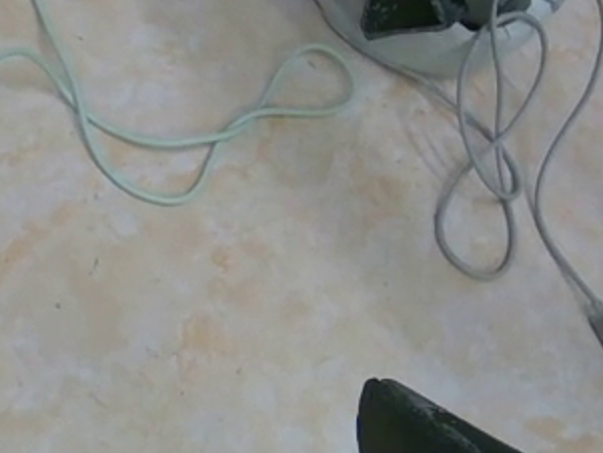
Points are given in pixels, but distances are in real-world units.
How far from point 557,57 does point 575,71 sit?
1.7 centimetres

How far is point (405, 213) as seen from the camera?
55.5 centimetres

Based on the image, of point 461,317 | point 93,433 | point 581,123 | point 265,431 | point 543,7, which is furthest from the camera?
point 581,123

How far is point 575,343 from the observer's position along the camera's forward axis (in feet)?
1.890

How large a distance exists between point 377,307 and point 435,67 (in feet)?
0.624

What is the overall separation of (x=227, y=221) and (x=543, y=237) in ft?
0.763

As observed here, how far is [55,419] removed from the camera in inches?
14.73

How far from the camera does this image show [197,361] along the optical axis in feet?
1.404

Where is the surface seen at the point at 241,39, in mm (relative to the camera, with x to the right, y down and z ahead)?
(-40, -117, 556)

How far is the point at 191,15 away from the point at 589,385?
0.330 m

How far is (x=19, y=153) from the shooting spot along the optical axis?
1.411ft

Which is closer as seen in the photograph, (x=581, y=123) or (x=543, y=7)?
(x=543, y=7)

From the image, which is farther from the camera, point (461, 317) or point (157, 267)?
point (461, 317)

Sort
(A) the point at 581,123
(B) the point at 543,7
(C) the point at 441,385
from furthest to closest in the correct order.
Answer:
1. (A) the point at 581,123
2. (B) the point at 543,7
3. (C) the point at 441,385

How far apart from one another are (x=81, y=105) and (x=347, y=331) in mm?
191

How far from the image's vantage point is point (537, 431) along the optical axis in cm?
52.4

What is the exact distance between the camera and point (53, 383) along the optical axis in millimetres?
381

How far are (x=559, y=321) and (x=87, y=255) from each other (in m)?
0.308

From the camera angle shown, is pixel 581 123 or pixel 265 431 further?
pixel 581 123

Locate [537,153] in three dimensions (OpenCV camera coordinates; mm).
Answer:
(156, -49, 650)

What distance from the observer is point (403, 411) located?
13.2cm

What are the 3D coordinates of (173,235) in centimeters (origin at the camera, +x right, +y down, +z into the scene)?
(-6.9, 0.5, 45.7)

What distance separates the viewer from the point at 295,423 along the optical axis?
1.446 feet
